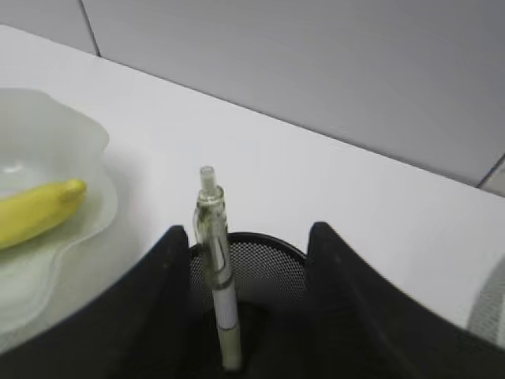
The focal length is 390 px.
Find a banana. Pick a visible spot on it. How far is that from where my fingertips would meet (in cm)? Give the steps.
Where the fingertips would meet: at (250, 256), depth: about 12.1 cm
Banana: at (30, 212), depth: about 24.5 cm
Ahead = object depth - fingertip depth = 24.5 - 12.1 = 12.4 cm
Right of the fingertips: about -13.9 cm
Down from the fingertips: about -0.2 cm
Straight-line distance = sqrt(ahead^2 + right^2 + down^2) = sqrt(12.4^2 + (-13.9)^2 + (-0.2)^2) = 18.6 cm
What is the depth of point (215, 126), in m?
0.324
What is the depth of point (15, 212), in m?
0.244
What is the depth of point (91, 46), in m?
0.411
